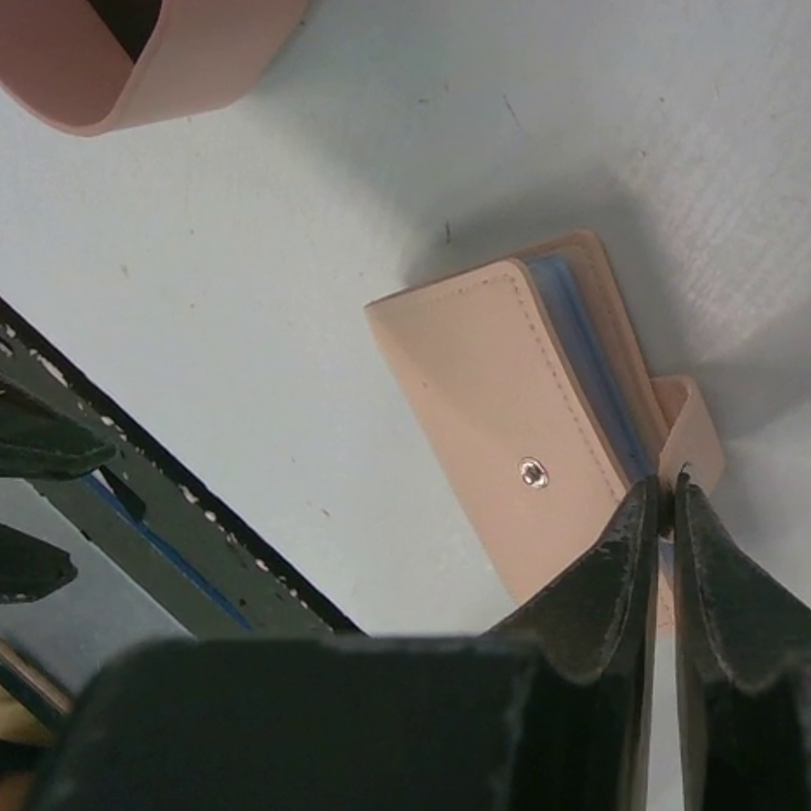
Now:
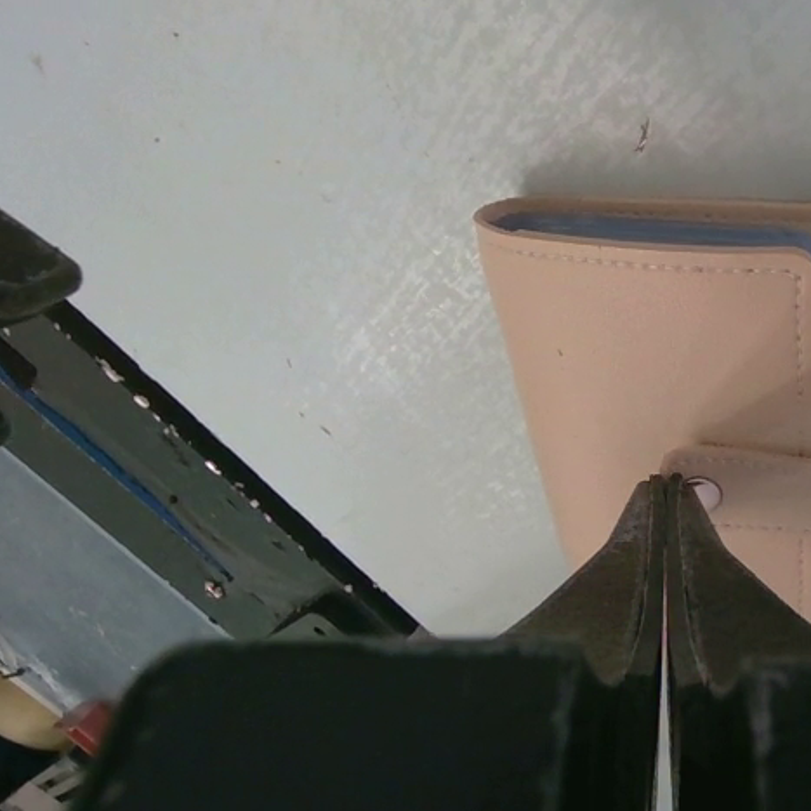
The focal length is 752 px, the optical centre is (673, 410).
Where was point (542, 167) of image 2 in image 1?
[402, 269]
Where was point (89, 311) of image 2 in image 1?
[171, 447]
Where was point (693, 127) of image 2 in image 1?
[473, 219]
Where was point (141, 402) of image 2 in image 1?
[210, 516]
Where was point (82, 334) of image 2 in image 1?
[169, 467]
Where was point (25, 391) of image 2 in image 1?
[139, 524]
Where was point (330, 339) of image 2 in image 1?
[313, 433]
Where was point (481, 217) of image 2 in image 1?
[361, 309]
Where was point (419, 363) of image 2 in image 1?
[369, 439]
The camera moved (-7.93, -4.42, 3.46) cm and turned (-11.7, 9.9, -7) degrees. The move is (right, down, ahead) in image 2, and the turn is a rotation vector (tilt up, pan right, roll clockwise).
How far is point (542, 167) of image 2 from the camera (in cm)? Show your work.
In image 1: (402, 269)
Lens distortion: small
With the camera's turn undone = (402, 269) rotated by (11.7, -9.9, 7) degrees = (251, 34)
Shift in x = 251 − 542 = -291 px
Pixels from centre = 251 − 673 = -422 px
Depth = (focal length × move right − pixels from centre × move ahead) ÷ shift = (752 × (-7.93) − (-422) × 3.46) ÷ (-291) = (-5963.36 − (-1460.12)) ÷ (-291) = -4503.24 ÷ (-291) = 15.5 cm
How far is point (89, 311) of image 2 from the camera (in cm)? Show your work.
In image 1: (171, 447)
Lens distortion: too large to triangulate
Estimated depth ≈ 24.9 cm
